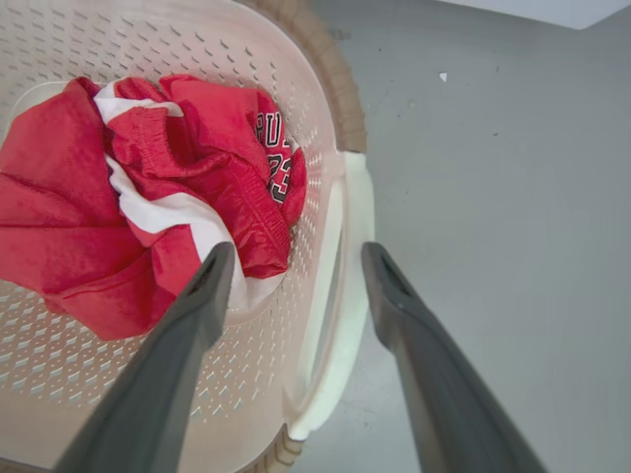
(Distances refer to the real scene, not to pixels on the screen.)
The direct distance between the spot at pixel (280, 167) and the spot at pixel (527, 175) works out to 7.9 in.
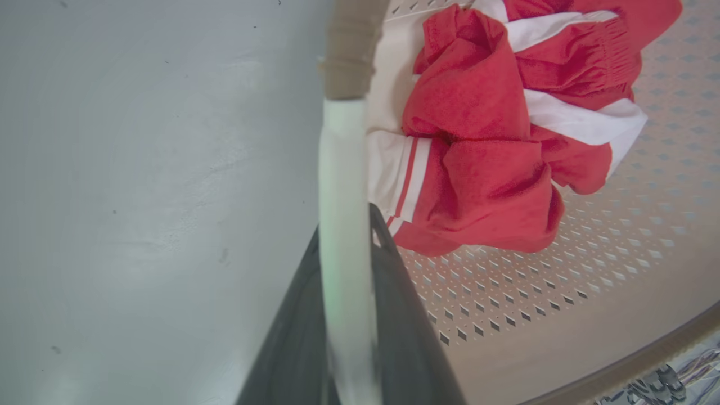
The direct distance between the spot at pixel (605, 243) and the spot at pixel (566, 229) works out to 1.4 in.
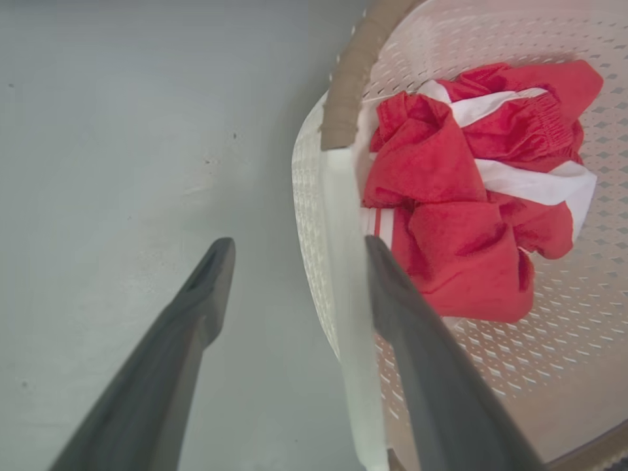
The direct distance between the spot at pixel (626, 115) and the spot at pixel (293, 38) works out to 10.7 in.
